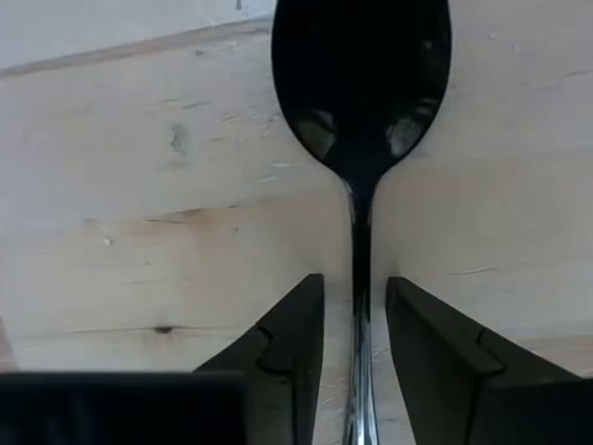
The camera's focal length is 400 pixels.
[request] The thin metal utensil handle at <362, 425> — how much sideways and how much up or down to line up? Answer in m.
[reply] Right 0.002 m, then down 0.040 m
[request] What's the distance between the gripper's fingertips and the thin black spoon at <360, 50>? Answer in m.
[reply] 0.061 m
[request] how far away is the thin metal utensil handle at <362, 425> from the camera in this shot
Answer in m.
[reply] 0.117 m
